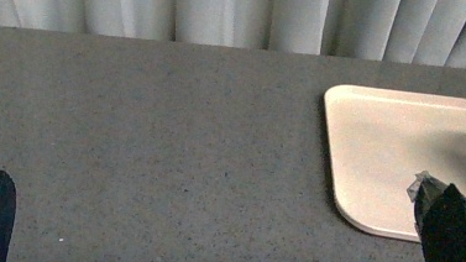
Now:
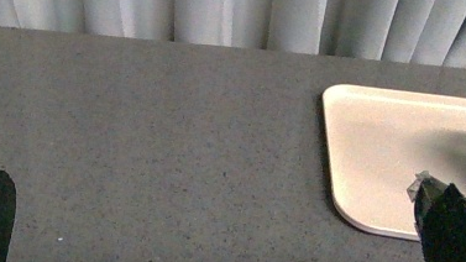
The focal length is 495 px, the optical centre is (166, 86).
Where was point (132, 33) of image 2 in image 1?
[133, 33]
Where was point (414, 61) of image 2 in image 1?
[416, 61]
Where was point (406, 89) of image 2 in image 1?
[407, 90]
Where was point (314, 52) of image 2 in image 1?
[316, 52]
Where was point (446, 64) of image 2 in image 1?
[448, 65]
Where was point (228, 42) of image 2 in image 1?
[229, 42]
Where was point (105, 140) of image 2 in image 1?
[106, 140]
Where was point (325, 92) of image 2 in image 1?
[327, 92]
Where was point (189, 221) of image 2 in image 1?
[191, 222]
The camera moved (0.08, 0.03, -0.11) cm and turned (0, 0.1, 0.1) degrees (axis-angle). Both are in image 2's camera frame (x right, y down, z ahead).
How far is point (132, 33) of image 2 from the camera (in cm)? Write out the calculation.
In image 1: (133, 33)
Lens distortion: small
With the camera's turn undone = (133, 33) rotated by (0, -0.1, -0.1) degrees = (132, 33)
Disparity in x = 132 - 132 = 0 px, too small to triangulate
Depth: about 73.0 cm
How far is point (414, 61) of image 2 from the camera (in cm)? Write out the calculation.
In image 1: (416, 61)
Lens distortion: small
With the camera's turn undone = (416, 61) rotated by (0, -0.1, -0.1) degrees = (415, 61)
Disparity in x = 415 - 414 = 1 px, too small to triangulate
Depth: about 67.2 cm
